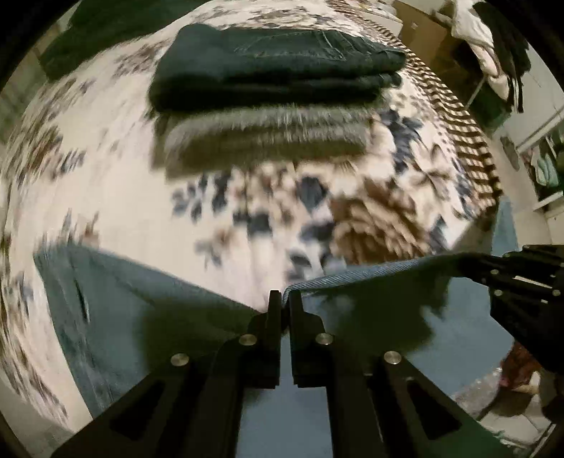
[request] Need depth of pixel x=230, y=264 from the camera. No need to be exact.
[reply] 11 inches
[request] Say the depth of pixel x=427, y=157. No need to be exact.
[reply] 13 inches
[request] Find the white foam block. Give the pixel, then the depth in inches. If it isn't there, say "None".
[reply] None
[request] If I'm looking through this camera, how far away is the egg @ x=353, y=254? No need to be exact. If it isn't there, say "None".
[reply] None
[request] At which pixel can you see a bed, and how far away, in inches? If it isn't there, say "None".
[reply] x=102, y=196, 12 inches
